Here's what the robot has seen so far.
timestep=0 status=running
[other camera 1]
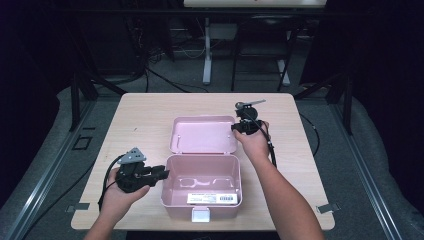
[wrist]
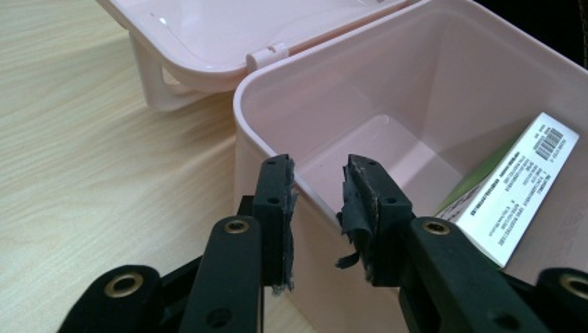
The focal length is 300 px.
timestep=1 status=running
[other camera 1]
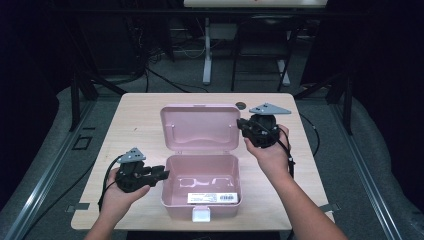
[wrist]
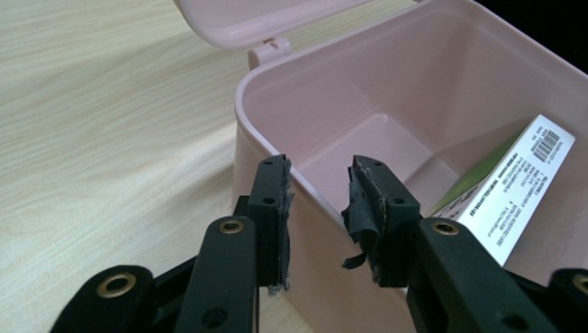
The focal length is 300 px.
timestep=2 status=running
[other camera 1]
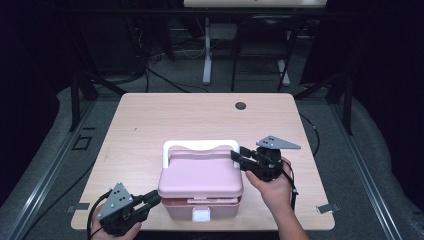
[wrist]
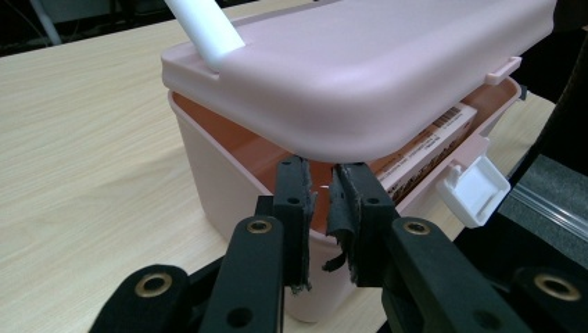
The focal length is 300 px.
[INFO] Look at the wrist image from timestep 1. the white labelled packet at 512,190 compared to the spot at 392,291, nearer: the spot at 392,291
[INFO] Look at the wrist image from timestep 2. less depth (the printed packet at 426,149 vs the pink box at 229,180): the pink box
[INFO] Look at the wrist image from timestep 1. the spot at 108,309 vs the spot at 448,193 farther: the spot at 448,193
